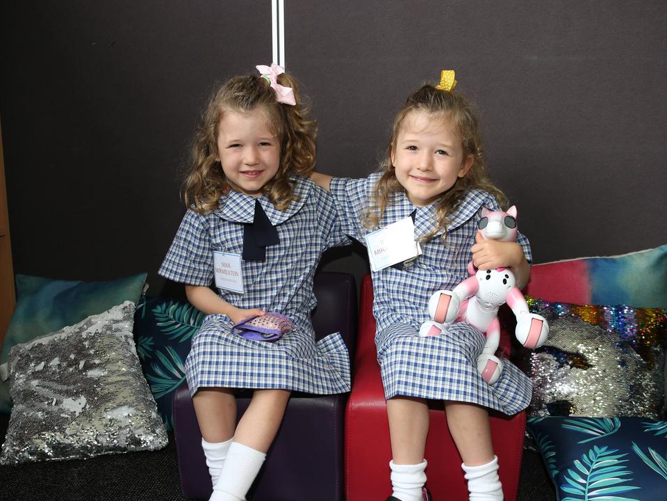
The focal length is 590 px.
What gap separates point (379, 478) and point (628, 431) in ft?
2.19

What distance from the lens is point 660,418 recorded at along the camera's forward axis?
176 centimetres

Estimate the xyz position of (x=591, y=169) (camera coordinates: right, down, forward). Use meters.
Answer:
(0.86, -0.27, 1.98)

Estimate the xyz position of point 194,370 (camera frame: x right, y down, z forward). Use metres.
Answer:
(-0.35, 0.30, 1.48)

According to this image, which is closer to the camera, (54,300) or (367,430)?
(367,430)

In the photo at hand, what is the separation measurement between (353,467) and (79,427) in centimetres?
82

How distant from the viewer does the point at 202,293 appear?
1705mm

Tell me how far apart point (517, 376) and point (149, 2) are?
1699 mm

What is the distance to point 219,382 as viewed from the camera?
1.43 m

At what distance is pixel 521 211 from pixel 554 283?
28 centimetres

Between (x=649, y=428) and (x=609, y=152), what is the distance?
2.91 ft

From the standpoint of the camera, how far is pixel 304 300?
1761 millimetres

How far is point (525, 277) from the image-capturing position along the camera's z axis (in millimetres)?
1593

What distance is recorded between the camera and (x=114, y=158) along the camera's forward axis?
2158mm

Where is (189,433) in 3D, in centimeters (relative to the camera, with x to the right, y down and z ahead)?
(-37, 47, 152)

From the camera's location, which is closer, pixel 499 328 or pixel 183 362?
pixel 499 328

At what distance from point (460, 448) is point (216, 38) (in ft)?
4.98

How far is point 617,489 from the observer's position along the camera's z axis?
1384 millimetres

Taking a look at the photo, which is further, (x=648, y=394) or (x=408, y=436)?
(x=648, y=394)

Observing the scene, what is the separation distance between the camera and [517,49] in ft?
6.32

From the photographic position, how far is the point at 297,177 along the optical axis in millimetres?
1766

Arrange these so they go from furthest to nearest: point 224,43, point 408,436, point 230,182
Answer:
point 224,43 → point 230,182 → point 408,436

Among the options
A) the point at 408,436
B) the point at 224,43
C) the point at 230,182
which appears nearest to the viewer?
the point at 408,436
